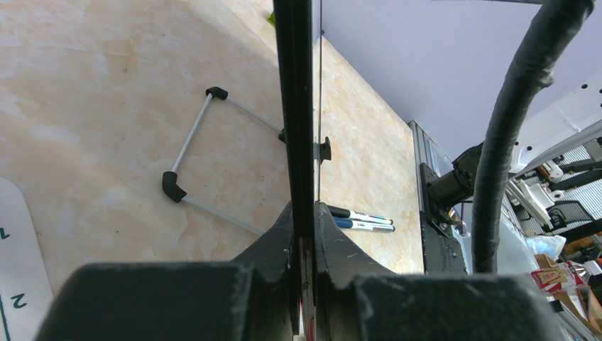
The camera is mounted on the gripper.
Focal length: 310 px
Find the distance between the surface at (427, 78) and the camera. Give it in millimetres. From the viewpoint of this photo, the surface at (427, 78) is 802 millimetres away.
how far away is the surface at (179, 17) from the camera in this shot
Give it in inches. The distance from the camera to the surface at (179, 17) is 14.3 inches.
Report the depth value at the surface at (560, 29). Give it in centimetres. The surface at (560, 29) has a depth from the camera of 6.5 centimetres.
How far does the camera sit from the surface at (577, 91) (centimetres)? The estimated depth of the surface at (577, 91) from the camera is 44.3 centimetres.
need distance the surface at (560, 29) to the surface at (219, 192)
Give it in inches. The 3D distance between the surface at (560, 29) and the surface at (219, 192) comes to 9.6 inches.
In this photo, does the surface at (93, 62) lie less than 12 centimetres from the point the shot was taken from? No
